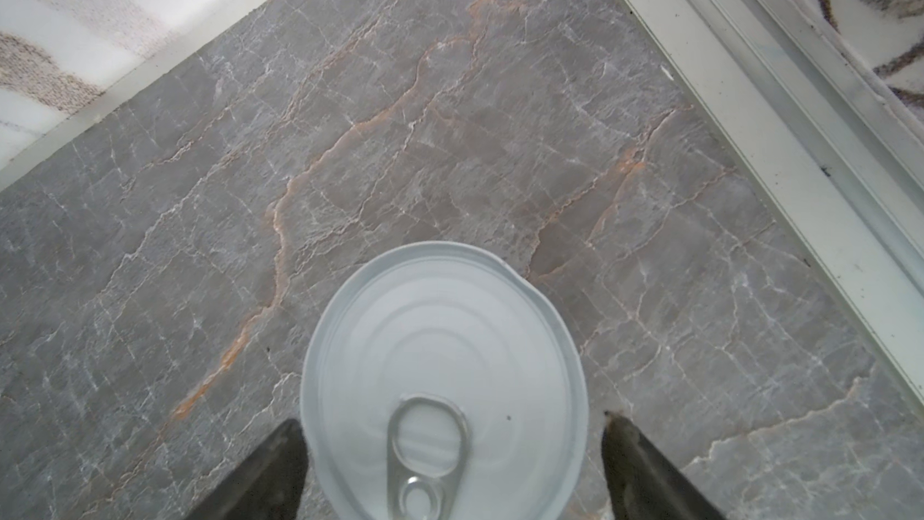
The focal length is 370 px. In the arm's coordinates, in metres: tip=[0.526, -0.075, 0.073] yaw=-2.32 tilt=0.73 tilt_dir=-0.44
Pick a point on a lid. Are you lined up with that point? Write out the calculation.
Lid: pixel (442, 347)
Going straight down, the gripper lands at: (450, 440)
Offset right in the picture ≈ -0.002 m
Offset up in the picture ≈ 0.021 m
Picture right, in the arm's axes = (cos(yaw), sin(yaw)) = (cos(-2.32), sin(-2.32)) = (-0.681, -0.732)
Picture up, in the arm's axes = (-sin(yaw), cos(yaw)) = (0.732, -0.681)
Move = offset right × picture right + offset up × picture up = -0.002 × (-0.681, -0.732) + 0.021 × (0.732, -0.681) = (0.017, -0.013) m
New position = tip + move = (0.526, -0.075) + (0.017, -0.013) = (0.543, -0.088) m
Distance to move = √(0.017² + (-0.013)²) = 0.021 m
Lined up (within 0.02 m)? 0.021 ≥ 0.02, so no
